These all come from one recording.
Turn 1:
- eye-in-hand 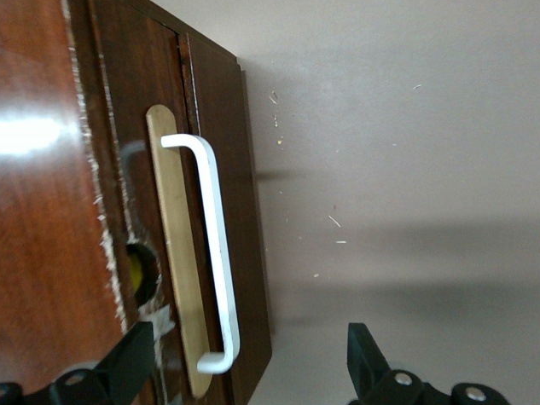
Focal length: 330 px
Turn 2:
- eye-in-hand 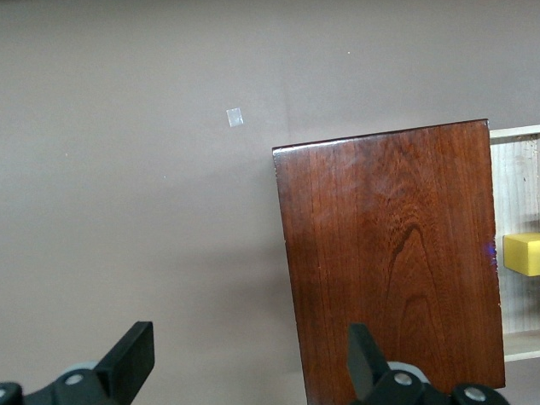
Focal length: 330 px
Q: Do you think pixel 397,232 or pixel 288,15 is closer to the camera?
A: Pixel 397,232
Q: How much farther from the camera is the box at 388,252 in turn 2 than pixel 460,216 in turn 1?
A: 9.3 centimeters
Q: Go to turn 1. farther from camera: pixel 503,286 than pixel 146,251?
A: Yes
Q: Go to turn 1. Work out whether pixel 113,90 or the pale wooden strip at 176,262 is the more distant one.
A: The pale wooden strip at 176,262
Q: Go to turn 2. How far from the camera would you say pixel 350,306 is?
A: 40.5 centimeters
